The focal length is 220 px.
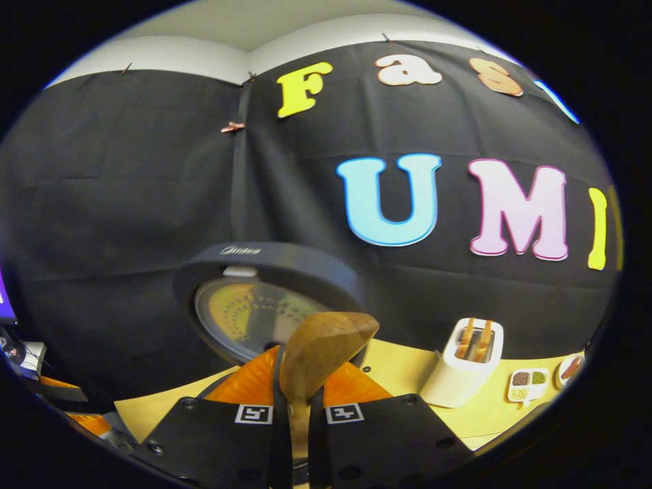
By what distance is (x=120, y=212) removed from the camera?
62.4 centimetres

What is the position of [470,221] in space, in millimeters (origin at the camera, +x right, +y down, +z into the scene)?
(430, -79, 538)

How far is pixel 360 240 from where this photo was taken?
73.0 centimetres

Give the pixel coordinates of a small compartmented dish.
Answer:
(528, 384)

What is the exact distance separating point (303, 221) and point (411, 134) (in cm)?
52.0

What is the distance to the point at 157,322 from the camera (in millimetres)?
765

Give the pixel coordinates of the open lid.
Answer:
(261, 299)

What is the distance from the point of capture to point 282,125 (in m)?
0.796

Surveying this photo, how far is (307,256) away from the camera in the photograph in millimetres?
181

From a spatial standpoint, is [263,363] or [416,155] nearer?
[263,363]

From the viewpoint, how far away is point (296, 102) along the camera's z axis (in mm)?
737

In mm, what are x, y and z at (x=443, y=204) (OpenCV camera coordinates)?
(363, -136, 587)

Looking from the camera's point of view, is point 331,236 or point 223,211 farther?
point 223,211

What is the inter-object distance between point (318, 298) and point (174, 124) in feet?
4.105

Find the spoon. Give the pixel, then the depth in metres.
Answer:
(322, 350), 0.083 metres

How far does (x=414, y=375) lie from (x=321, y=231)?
2.012ft

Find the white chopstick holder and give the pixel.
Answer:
(461, 373)

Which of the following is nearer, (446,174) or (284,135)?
(446,174)

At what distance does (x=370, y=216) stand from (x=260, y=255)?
0.576 metres

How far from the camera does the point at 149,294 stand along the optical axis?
2.472ft

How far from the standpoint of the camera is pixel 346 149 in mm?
697
